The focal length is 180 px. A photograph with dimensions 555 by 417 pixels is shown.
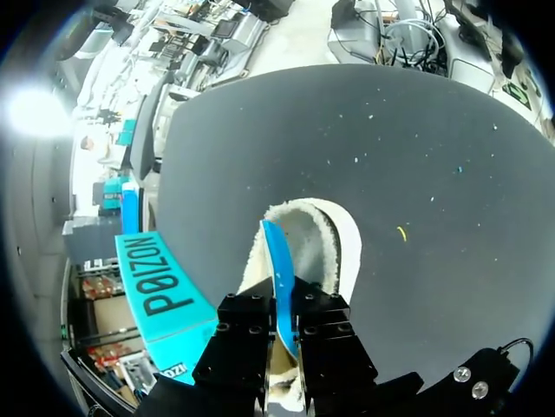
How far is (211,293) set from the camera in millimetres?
300

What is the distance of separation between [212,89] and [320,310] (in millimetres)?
401

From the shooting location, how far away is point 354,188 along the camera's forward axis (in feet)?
0.48

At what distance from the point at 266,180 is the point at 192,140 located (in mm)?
235

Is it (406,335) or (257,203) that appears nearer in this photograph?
(406,335)

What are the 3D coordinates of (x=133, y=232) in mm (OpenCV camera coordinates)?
(-1082, 135, 992)

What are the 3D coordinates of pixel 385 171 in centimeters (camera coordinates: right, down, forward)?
(8.3, -3.4, 12.9)

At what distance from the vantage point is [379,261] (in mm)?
135

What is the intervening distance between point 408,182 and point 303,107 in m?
0.13

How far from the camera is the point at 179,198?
362 millimetres

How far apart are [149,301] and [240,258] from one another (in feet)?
0.71

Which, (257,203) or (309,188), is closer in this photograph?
(309,188)

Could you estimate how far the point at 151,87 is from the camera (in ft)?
7.71

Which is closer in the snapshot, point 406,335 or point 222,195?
point 406,335

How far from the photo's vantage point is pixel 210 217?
281 millimetres

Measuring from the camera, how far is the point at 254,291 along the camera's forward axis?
94 millimetres

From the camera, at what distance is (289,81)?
7.10 inches

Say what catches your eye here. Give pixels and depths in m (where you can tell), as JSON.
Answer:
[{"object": "shoe", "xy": [316, 239]}, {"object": "blue insole", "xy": [276, 270], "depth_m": 0.100}]
